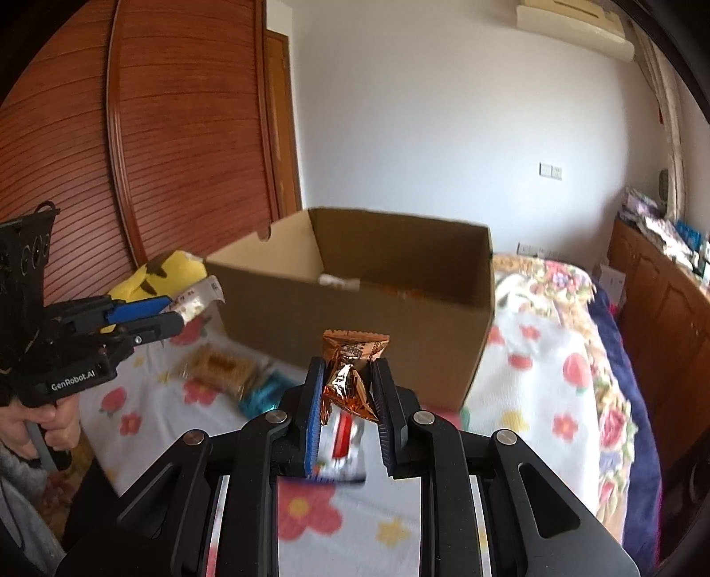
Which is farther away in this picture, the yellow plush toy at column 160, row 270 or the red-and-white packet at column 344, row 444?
The yellow plush toy.

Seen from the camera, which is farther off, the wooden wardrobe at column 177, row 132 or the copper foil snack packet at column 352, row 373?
The wooden wardrobe.

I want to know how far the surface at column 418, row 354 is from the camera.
21.4 cm.

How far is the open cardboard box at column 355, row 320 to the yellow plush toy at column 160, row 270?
67.8 cm.

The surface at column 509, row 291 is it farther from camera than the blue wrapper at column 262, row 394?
Yep.

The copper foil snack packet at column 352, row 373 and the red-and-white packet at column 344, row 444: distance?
12.4 cm.

